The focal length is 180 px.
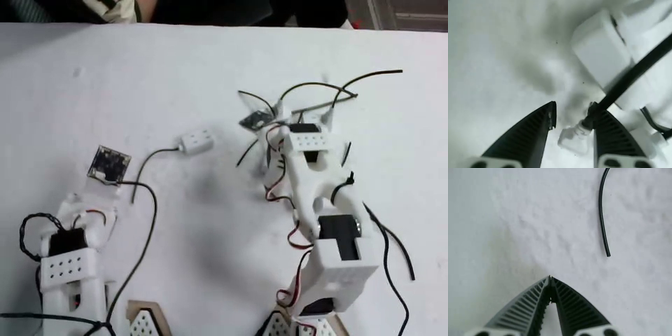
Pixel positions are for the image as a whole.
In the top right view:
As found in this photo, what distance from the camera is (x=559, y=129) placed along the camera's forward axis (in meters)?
0.145

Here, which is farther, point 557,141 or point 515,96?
point 557,141

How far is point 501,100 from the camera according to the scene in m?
0.134

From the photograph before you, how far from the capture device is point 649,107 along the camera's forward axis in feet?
0.411

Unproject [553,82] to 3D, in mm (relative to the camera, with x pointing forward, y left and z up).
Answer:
(121, 4, 1)

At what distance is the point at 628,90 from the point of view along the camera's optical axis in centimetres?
9.1

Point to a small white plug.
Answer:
(572, 141)

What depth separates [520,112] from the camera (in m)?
0.139

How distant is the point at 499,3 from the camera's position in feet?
0.320

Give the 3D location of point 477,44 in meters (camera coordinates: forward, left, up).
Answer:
(0.112, 0.051, 0.025)

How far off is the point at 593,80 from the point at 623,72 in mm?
33

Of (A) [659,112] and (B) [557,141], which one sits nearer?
(A) [659,112]

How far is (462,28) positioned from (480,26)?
0.039 ft

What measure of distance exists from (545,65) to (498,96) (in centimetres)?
4.5

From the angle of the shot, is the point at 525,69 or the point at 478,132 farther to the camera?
the point at 478,132

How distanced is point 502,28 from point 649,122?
0.378 feet

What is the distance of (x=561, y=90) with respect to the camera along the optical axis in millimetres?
124

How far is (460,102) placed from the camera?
0.456ft
